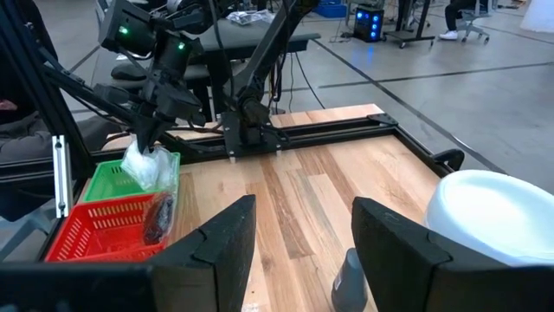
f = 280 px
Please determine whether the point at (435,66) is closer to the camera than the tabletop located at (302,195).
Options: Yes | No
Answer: No
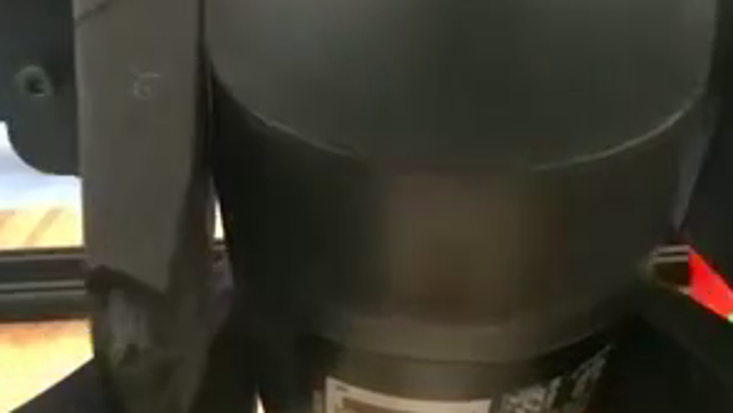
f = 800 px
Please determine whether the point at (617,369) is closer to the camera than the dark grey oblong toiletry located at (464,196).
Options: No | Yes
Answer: No
